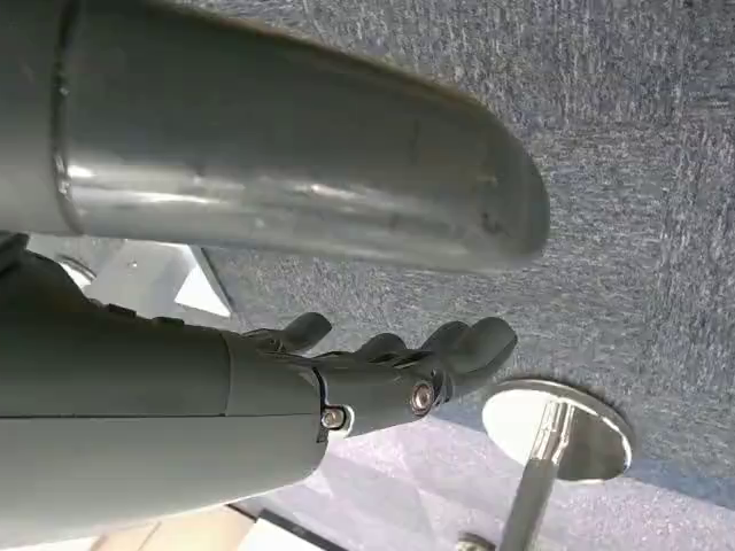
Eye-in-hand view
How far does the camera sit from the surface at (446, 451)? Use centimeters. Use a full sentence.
From the lens, the surface at (446, 451) is about 133.3 cm away.
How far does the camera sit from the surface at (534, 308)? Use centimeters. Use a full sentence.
From the lens, the surface at (534, 308) is about 84.6 cm away.
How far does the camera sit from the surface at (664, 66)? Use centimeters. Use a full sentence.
From the lens, the surface at (664, 66) is about 52.9 cm away.
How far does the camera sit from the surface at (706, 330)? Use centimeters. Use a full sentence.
From the lens, the surface at (706, 330) is about 71.9 cm away.
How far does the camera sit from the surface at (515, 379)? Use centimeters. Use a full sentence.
From the lens, the surface at (515, 379) is about 99.1 cm away.
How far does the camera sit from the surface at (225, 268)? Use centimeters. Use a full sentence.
From the lens, the surface at (225, 268) is about 122.1 cm away.
